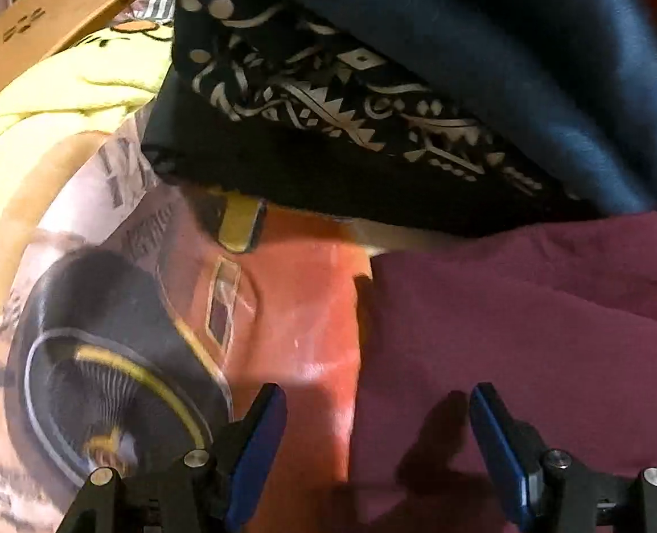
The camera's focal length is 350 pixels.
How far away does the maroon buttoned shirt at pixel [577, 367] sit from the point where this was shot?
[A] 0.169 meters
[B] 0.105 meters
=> B
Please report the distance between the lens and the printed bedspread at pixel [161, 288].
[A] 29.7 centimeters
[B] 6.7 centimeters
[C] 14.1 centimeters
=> C
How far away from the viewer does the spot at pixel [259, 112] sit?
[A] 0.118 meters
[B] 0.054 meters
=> A
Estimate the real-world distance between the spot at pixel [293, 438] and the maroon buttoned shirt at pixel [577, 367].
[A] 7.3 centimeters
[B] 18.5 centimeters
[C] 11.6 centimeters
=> C
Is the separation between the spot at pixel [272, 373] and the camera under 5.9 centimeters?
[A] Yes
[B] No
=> B
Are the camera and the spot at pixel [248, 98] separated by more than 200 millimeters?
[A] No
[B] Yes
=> A
